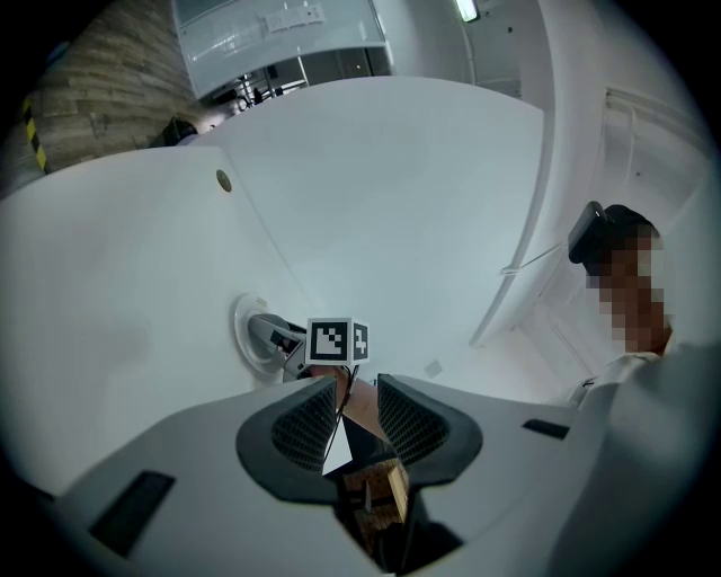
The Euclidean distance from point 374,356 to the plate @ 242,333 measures 1.259 m.
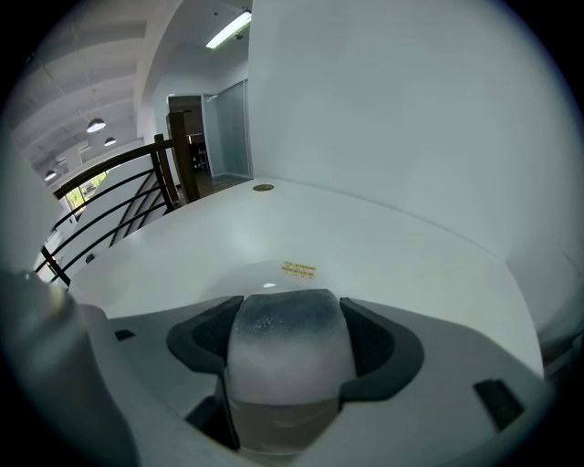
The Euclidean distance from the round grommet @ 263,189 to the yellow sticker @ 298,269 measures 0.290 m.
